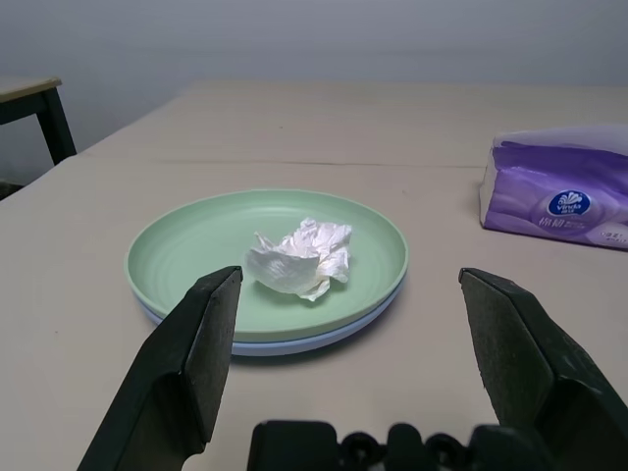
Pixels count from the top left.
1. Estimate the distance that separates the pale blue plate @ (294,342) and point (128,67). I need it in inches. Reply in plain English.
The actual distance between the pale blue plate @ (294,342) and point (128,67) is close to 58 inches.
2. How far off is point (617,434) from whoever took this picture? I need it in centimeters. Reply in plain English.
From where the picture was taken, point (617,434) is about 6 centimeters away.
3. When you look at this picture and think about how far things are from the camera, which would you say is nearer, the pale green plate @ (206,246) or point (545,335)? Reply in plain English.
The nearer to the camera, of the pale green plate @ (206,246) and point (545,335), is point (545,335).
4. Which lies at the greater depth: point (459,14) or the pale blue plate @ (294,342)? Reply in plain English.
Of the pair point (459,14) and the pale blue plate @ (294,342), the one farther out is point (459,14).
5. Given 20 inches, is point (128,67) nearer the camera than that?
No
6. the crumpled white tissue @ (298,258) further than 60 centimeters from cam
No
